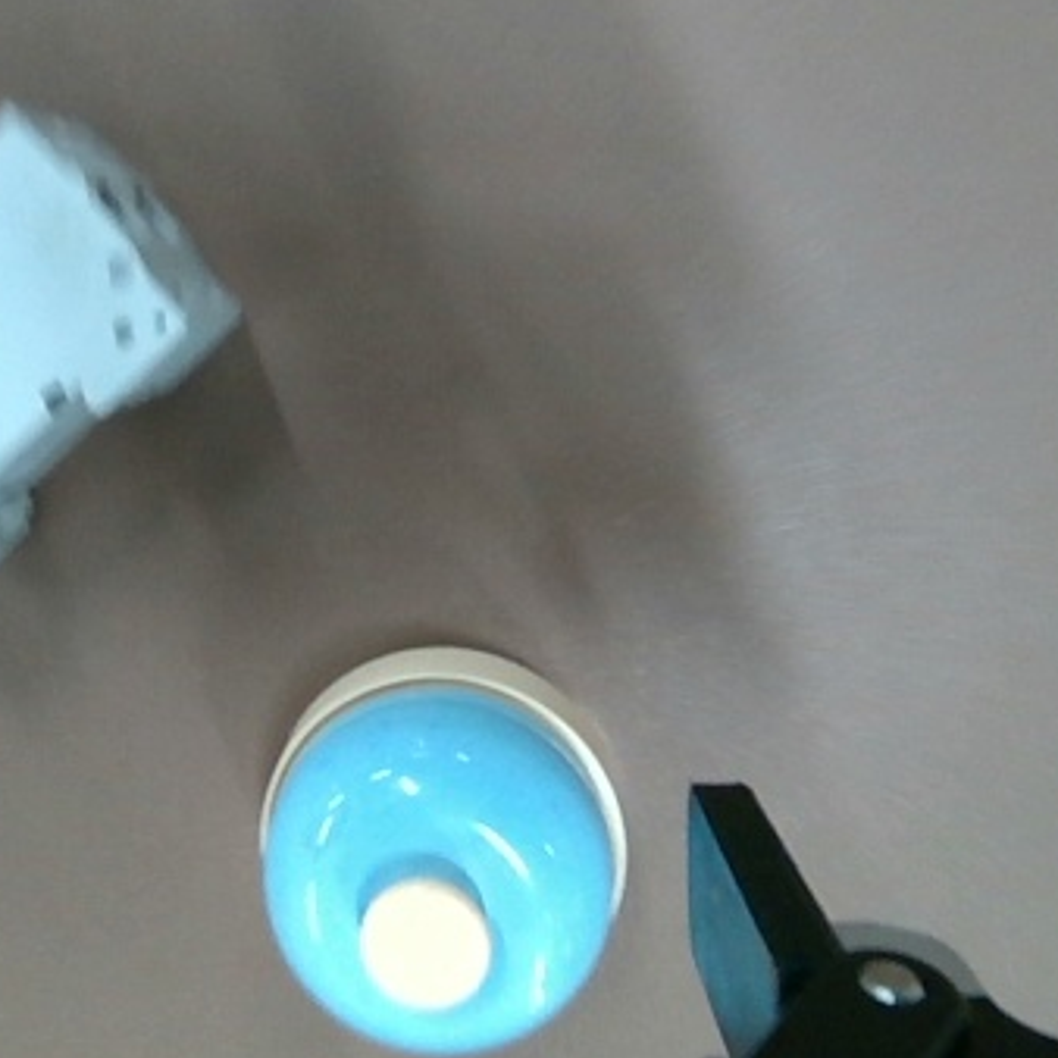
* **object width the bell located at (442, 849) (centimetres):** 6.1
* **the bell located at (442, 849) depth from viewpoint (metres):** 0.186
